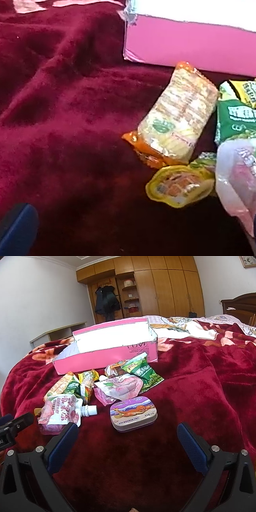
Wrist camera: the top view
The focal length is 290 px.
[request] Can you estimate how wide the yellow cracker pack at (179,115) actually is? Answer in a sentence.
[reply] I'd put it at 39 millimeters.
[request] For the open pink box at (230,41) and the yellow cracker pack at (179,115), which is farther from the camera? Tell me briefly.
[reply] The open pink box.
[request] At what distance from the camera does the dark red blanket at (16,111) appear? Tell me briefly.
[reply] 193 millimeters.
